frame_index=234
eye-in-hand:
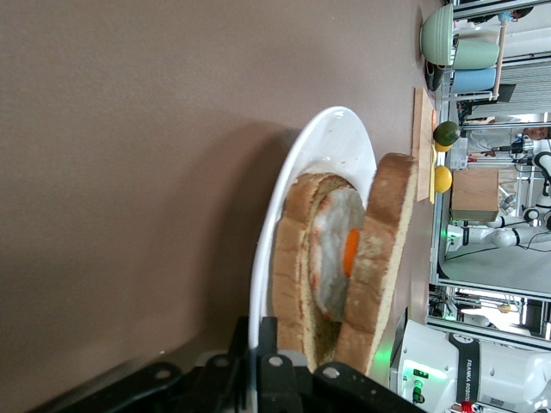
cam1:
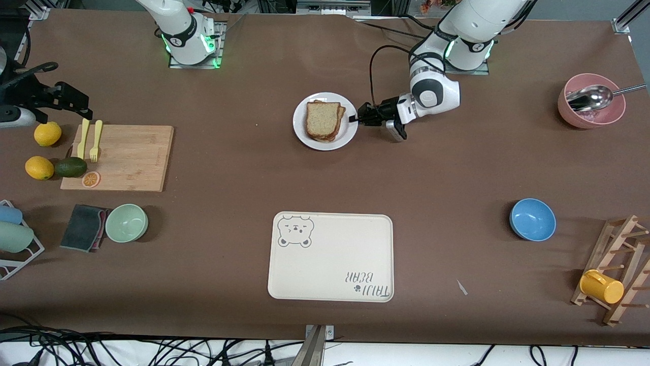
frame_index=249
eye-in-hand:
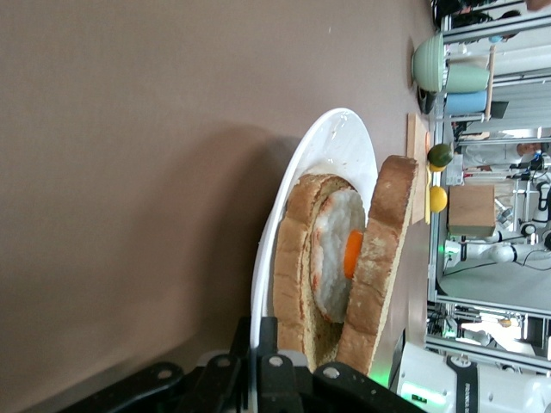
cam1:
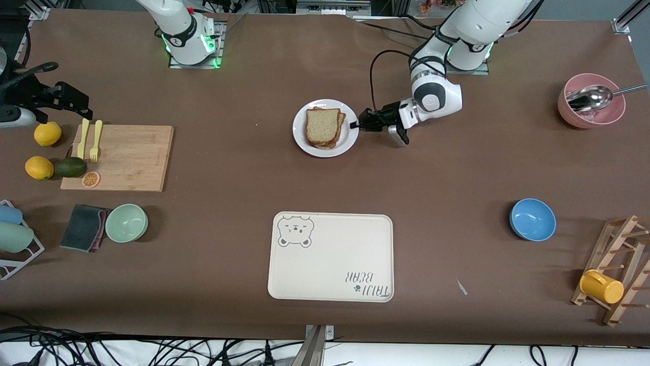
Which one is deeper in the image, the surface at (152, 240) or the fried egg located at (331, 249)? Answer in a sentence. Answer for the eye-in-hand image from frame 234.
The fried egg located at (331, 249), it's more distant.
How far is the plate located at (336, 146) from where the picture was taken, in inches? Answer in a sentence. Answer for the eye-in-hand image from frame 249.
The plate located at (336, 146) sits about 8.9 inches away.
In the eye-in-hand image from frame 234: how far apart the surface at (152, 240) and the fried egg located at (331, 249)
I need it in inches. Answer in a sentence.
It comes to 4.4 inches.
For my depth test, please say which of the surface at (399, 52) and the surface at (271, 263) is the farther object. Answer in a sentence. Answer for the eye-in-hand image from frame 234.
That's the surface at (399, 52).
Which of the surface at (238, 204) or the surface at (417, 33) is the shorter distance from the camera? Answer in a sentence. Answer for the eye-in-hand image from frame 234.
The surface at (238, 204) is nearer the lens.
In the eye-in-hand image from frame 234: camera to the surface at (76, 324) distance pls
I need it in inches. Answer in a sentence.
I'd estimate 4.1 inches.
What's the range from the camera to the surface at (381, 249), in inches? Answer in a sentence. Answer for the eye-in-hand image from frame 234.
The camera is 6.9 inches from the surface at (381, 249).
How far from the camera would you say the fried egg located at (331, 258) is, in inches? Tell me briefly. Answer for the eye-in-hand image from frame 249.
Approximately 7.9 inches.
